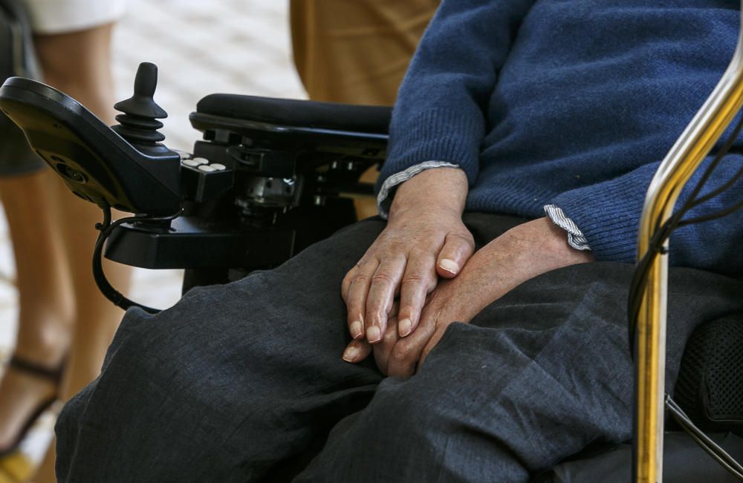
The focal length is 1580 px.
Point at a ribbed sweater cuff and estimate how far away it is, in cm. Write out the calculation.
Position in the image: (435, 142)
Edges: (388, 149), (483, 133)
Size in pixels = sqrt((483 - 388)**2 + (149 - 133)**2) = 96 px
Physical size ~ 9.6 cm
Distance = focal length * physical size / size in pixels = 1580 * 9.6 / 96 = 158.0 cm
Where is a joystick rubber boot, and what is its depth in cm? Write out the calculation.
Position in the image: (141, 110)
Edges: (137, 144), (147, 62)
Size in pixels = sqrt((147 - 137)**2 + (144 - 62)**2) = 83 px
Physical size ~ 7.4 cm
Distance = focal length * physical size / size in pixels = 1580 * 7.4 / 83 = 140.9 cm
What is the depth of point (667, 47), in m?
1.49
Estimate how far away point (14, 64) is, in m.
1.94
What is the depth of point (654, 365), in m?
1.13
